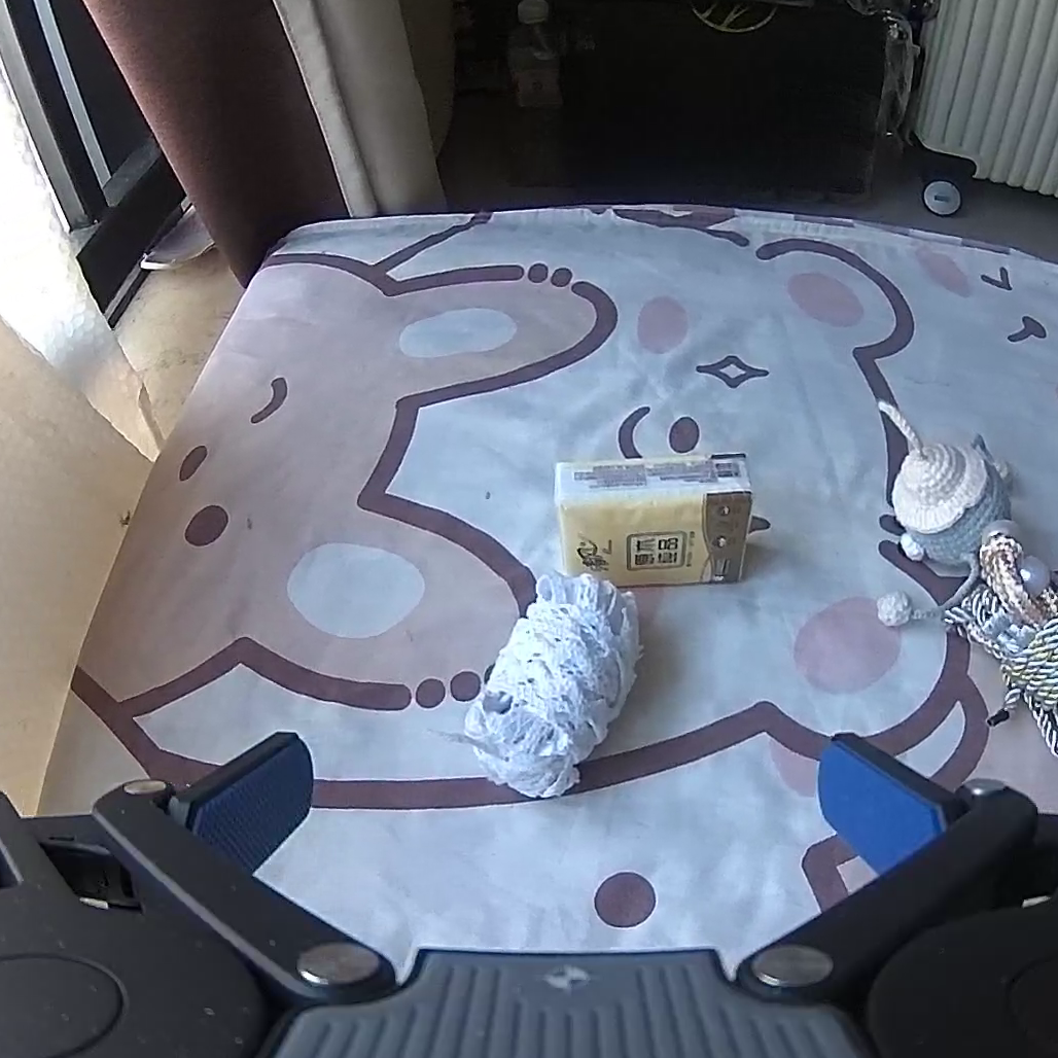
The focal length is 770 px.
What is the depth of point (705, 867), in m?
0.255
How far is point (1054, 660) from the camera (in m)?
0.253
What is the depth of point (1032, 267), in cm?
43.6
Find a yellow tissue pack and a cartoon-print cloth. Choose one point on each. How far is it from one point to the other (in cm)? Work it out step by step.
Yellow tissue pack: at (649, 519), depth ≈ 28.2 cm
Cartoon-print cloth: at (341, 537), depth ≈ 34.2 cm
Gap across the image ≈ 13.4 cm
Depth gap = 34.2 - 28.2 = 6.0 cm
Total distance = √(gap across the image² + depth gap²) = √(13.4² + 6.0²) = 14.7 cm
